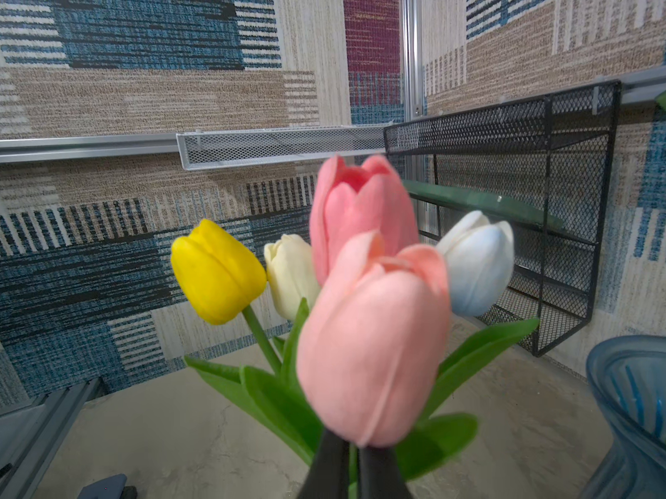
[request] Measure how far the surface at column 223, row 94 and the surface at column 128, row 65 are from each other. In m, please. Format: JSON
[reply] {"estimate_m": 0.143}
[request] Roughly how far is the surface at column 581, row 79 from the surface at column 82, row 160 in the actual scene? In m, please. Format: JSON
[reply] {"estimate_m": 0.763}
[request] whats closer to the camera the surface at column 634, row 317 or the surface at column 82, row 160
Format: JSON
[reply] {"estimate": "surface at column 634, row 317"}
[request] Depth difference? the surface at column 223, row 94 vs. the surface at column 581, row 79. In m, please. Format: JSON
[reply] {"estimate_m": 0.186}
[request] What is the depth value of the surface at column 20, row 18? In m, please. Format: JSON
[reply] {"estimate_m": 0.429}
